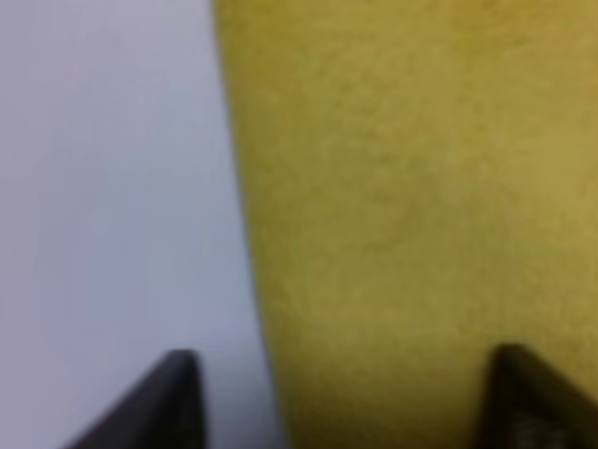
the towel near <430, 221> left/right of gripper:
Right.
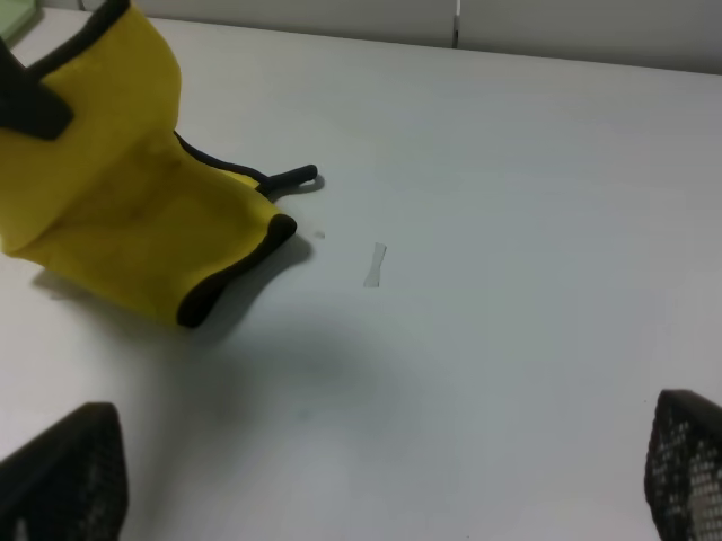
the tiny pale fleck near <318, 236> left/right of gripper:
Left.
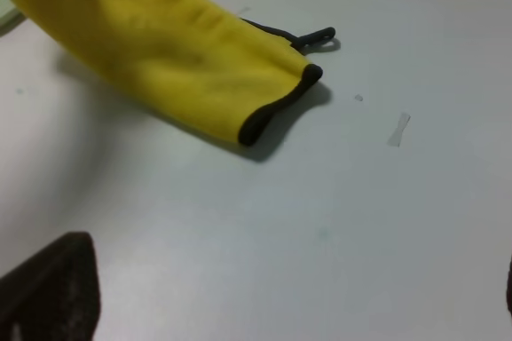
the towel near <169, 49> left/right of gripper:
Left.
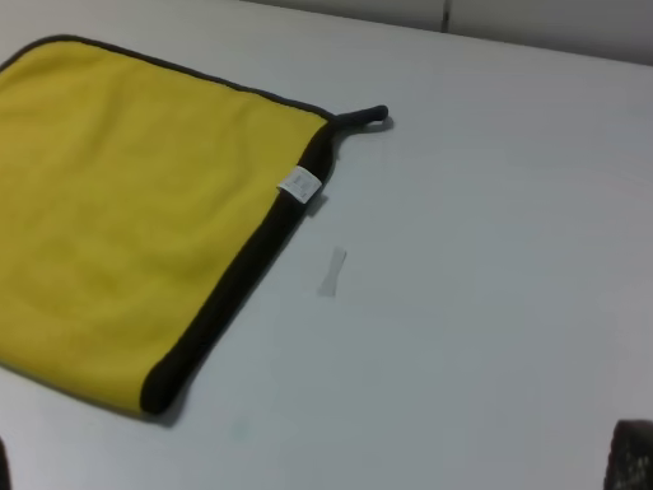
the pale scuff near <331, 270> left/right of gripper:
Right.
